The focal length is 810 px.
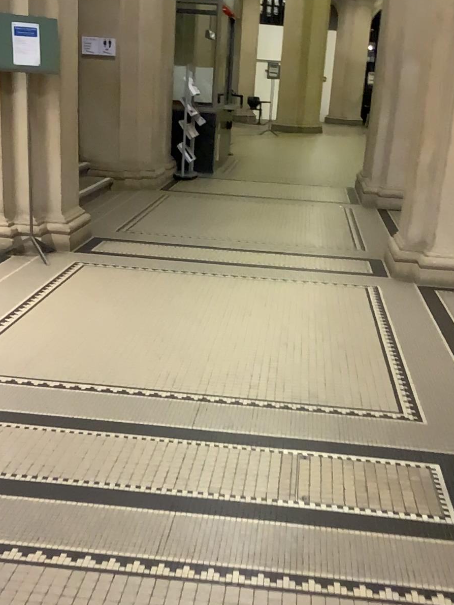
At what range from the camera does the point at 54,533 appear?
8.87 ft

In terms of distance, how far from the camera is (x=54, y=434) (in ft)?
11.3

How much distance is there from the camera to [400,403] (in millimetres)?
3976

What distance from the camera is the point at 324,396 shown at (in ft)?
13.2

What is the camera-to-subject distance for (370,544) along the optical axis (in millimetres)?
2760

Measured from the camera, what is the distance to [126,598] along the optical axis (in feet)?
7.78

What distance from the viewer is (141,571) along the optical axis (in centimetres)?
250

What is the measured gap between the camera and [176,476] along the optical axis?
3.15 meters

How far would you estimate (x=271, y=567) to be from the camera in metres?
2.57
